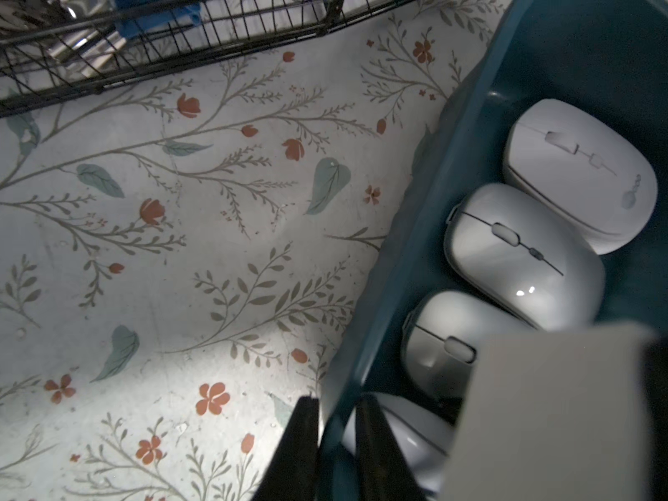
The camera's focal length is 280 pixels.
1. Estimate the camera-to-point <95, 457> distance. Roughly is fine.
I'd say 5 in.
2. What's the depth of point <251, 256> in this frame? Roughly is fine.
It's roughly 6 in from the lens.
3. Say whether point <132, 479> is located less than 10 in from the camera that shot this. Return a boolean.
true
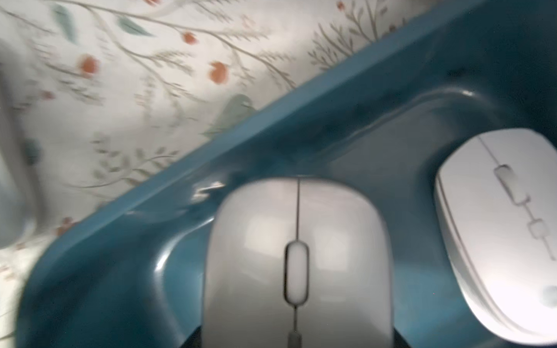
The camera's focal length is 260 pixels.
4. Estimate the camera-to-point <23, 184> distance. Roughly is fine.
I'd say 6 in.
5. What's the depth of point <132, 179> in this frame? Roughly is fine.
It's roughly 6 in from the lens.
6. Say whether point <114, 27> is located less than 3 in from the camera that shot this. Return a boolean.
false
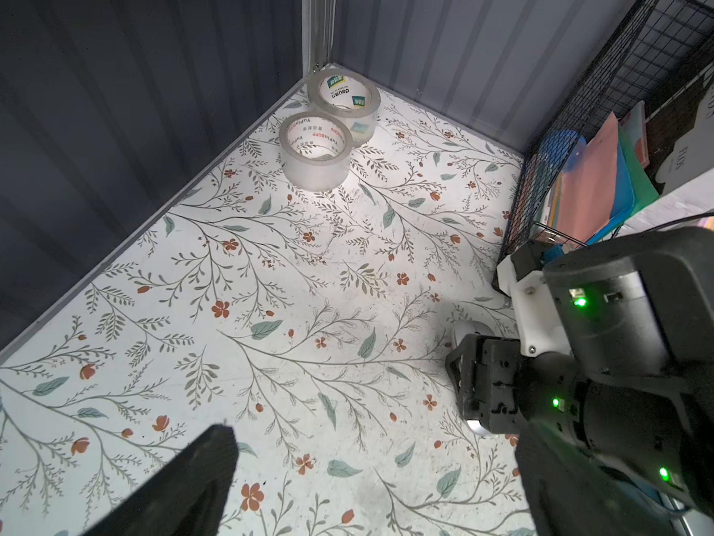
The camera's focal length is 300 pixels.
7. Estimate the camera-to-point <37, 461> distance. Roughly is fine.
I'd say 10 in.
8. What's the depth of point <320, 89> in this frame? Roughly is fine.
It's roughly 18 in from the lens.
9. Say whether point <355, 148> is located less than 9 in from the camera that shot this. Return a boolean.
false
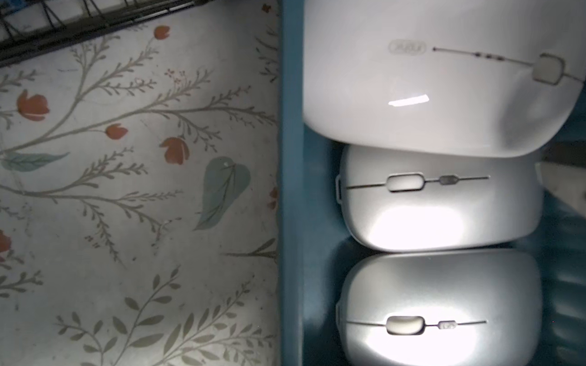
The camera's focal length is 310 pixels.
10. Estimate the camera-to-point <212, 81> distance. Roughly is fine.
I'd say 5 in.
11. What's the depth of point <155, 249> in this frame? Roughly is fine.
It's roughly 5 in from the lens.
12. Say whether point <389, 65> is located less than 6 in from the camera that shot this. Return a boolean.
true
